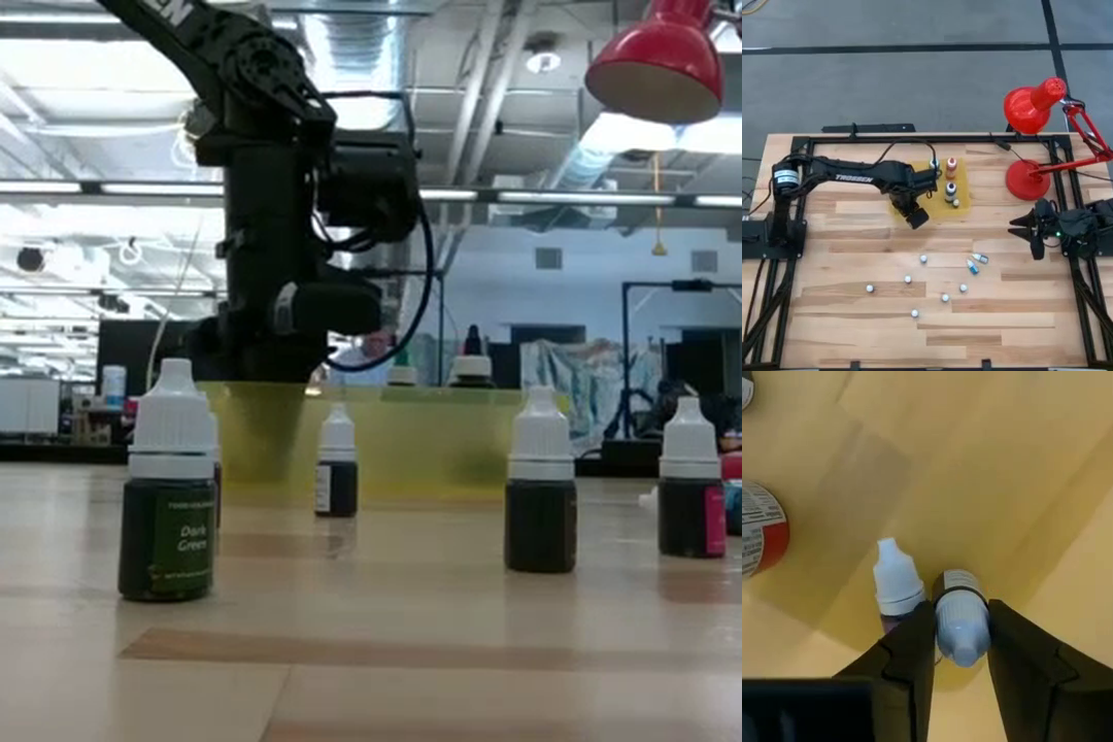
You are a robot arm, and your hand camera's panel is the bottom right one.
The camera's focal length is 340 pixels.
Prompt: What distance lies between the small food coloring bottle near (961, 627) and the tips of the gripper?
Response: Around 0.8 in

